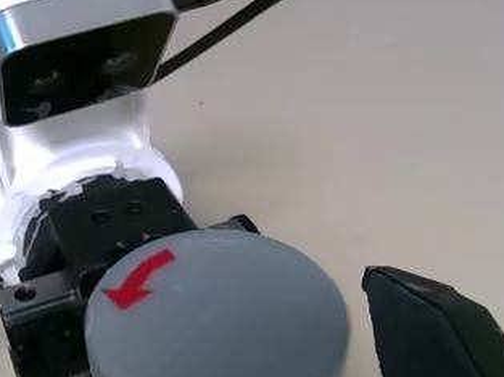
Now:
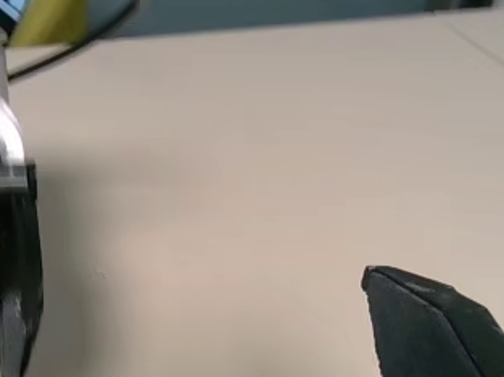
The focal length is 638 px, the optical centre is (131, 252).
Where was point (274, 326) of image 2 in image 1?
hidden
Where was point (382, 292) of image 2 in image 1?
on the gripper
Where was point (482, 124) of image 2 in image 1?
out of view
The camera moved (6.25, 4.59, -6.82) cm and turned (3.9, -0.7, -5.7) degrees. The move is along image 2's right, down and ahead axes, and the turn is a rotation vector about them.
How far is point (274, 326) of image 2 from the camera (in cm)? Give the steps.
In image 1: hidden, so can't triangulate
Estimated depth: about 36.8 cm
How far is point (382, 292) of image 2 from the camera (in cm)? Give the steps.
In image 1: it moves with the camera, so can't triangulate
Estimated depth: about 11.6 cm
